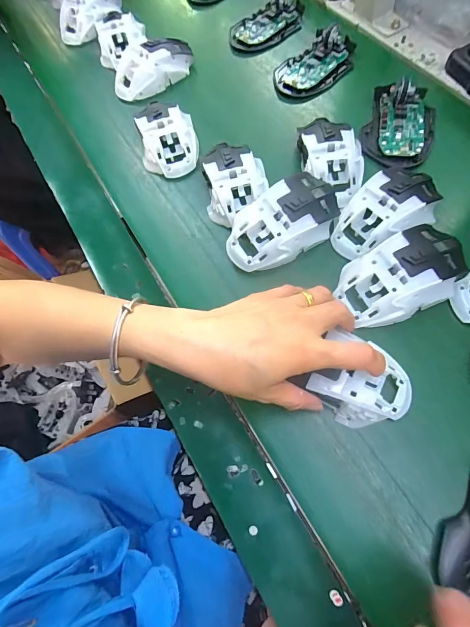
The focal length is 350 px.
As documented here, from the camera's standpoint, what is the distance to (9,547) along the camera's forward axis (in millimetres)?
193

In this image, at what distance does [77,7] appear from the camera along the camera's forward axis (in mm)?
517

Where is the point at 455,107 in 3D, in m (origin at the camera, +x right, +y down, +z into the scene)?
(0.248, -0.232, 0.393)

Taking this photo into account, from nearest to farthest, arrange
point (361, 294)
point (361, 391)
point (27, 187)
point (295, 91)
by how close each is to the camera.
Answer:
point (361, 391) < point (361, 294) < point (295, 91) < point (27, 187)

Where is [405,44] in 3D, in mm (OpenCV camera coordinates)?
(216, -342, 444)

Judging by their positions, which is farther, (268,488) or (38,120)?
(38,120)

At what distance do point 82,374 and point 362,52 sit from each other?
2.755 feet

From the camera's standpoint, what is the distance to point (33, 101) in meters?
0.490

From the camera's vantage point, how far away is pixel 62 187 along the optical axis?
41.6 centimetres

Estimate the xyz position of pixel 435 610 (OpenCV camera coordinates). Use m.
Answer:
(0.099, 0.146, 0.172)

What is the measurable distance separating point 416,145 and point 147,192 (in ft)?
0.973

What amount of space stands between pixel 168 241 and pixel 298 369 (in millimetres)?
220

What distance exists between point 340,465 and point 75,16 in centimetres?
68.5

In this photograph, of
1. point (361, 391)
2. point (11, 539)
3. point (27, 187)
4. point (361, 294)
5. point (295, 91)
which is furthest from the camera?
point (27, 187)

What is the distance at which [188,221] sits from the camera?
378 millimetres

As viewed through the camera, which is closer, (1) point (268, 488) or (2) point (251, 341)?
(2) point (251, 341)

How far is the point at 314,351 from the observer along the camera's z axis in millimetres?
229

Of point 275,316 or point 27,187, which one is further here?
point 27,187

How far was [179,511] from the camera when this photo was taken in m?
0.404

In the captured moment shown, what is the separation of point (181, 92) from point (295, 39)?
0.571 feet

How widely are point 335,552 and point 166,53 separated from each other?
0.564 meters

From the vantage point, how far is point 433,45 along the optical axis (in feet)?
1.418

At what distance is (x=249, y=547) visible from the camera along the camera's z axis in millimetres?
255
